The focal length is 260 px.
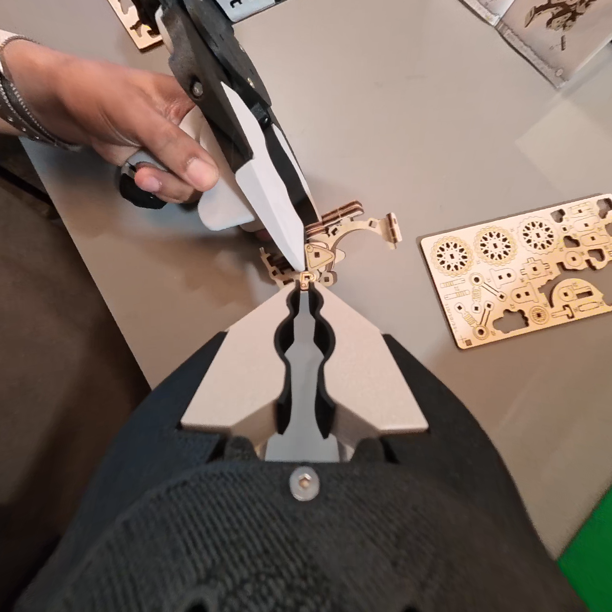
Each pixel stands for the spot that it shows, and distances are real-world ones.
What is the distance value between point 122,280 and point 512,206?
1.066 ft

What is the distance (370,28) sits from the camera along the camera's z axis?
0.253 m

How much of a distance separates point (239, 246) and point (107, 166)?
0.464 ft

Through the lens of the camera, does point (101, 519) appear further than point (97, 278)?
No

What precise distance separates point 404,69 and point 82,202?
1.036ft

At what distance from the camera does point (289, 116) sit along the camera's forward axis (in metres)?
0.234

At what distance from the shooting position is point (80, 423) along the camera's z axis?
181 millimetres

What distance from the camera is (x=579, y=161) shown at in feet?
0.728

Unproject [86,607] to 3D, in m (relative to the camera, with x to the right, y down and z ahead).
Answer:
(-0.031, 0.043, 0.036)

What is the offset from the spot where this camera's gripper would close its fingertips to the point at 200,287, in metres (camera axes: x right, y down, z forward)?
(-0.083, -0.001, 0.051)

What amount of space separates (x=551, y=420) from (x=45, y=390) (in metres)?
0.348

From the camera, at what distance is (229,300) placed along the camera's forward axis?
0.659ft

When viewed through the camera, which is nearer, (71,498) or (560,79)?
(71,498)

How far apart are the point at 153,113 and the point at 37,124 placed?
9.8 cm

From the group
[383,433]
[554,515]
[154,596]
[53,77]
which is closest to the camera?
[154,596]

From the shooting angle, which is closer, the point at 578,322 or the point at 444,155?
the point at 578,322

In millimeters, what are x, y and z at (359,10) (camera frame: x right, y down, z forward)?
(54, -297, 258)

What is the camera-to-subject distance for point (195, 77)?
118 millimetres

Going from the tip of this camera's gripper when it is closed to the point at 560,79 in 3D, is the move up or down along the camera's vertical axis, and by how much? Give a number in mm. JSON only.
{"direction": "up", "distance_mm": 190}

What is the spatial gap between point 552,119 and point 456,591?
0.348 m

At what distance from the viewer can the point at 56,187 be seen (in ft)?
0.725

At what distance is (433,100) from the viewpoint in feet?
0.774

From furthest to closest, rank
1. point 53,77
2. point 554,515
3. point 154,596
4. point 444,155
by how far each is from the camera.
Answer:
point 444,155 > point 554,515 > point 53,77 > point 154,596

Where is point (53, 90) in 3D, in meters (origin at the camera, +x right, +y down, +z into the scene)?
(-0.150, -0.127, 0.152)

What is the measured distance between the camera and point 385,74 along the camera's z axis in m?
0.242

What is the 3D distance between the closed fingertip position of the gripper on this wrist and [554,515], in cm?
22.4

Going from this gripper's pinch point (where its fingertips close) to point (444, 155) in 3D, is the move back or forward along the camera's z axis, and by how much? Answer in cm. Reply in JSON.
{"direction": "forward", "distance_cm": 7.2}
